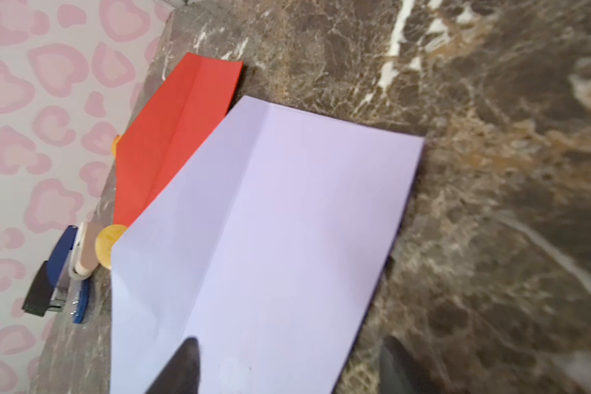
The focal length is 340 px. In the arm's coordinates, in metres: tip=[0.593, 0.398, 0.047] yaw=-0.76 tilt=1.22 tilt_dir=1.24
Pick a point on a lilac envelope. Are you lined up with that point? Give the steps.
Lilac envelope: pixel (267, 226)
Going straight down, the gripper lands at: (350, 363)
Error right in the image ≈ -0.041 m
Error up in the image ≈ 0.055 m
Image right, in the arm's axes = (cos(yaw), sin(yaw)) = (cos(-0.76), sin(-0.76)) = (0.725, -0.689)
Image up, in the arm's axes = (-sin(yaw), cos(yaw)) = (0.689, 0.725)
Move = error right · image right + error up · image up = -0.041 · (0.725, -0.689) + 0.055 · (0.689, 0.725) = (0.008, 0.068) m
Target = tip + move = (0.593, 0.398) + (0.008, 0.068) = (0.601, 0.466) m
Distance to move = √(0.008² + 0.068²) = 0.068 m
Lined up (within 0.02 m)? 0.068 ≥ 0.02, so no
